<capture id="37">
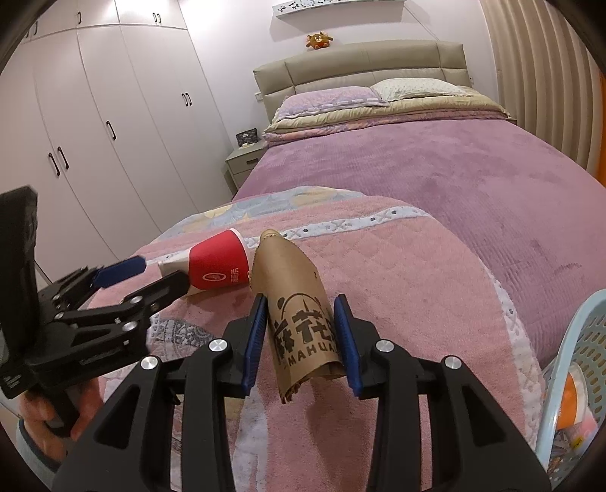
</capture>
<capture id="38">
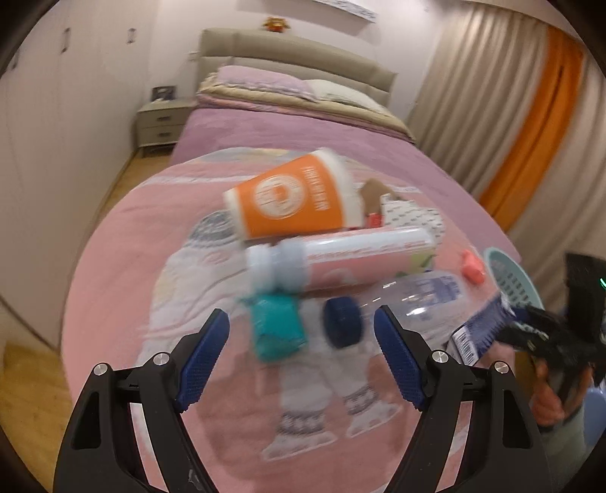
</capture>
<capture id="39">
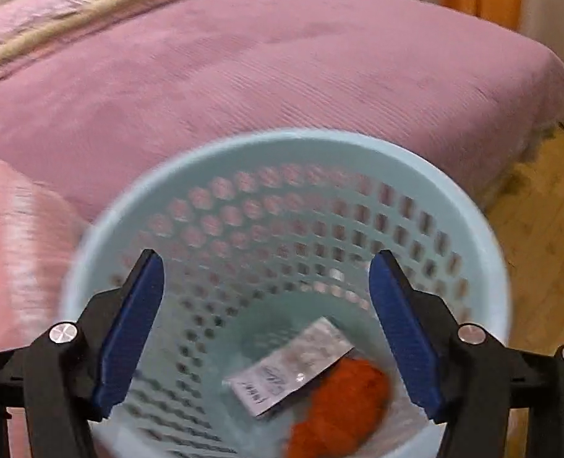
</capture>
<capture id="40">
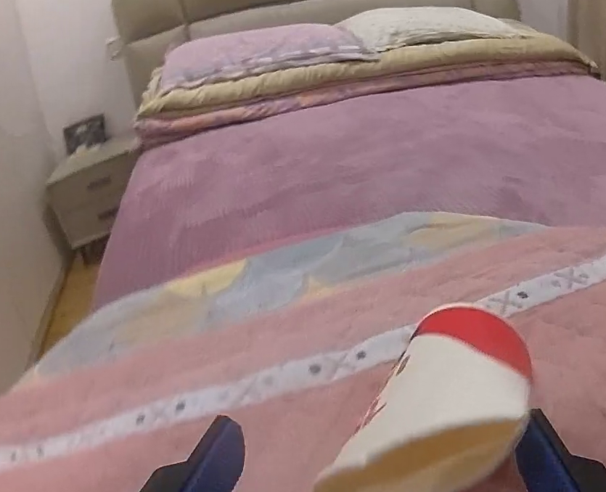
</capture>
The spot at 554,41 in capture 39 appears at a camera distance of 106.4 cm.
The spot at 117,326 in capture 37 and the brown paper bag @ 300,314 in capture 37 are 9.6 cm apart.
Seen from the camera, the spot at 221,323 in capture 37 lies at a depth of 18.9 cm.
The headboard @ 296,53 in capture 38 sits 143.8 cm from the camera.
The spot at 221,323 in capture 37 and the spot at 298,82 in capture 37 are 196.5 cm apart.
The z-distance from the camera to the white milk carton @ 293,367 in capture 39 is 38.1 cm.
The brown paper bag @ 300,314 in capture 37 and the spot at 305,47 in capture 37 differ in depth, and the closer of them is the brown paper bag @ 300,314 in capture 37.
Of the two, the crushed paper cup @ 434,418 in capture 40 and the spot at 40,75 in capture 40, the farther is the spot at 40,75 in capture 40.
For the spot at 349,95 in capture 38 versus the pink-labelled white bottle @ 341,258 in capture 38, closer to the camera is the pink-labelled white bottle @ 341,258 in capture 38.
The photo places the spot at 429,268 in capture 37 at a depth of 16.6 cm.
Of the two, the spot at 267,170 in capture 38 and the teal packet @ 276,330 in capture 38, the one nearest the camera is the teal packet @ 276,330 in capture 38.
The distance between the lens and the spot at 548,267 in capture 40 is 23.2 cm.
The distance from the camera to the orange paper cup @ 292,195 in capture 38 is 19.5 cm.
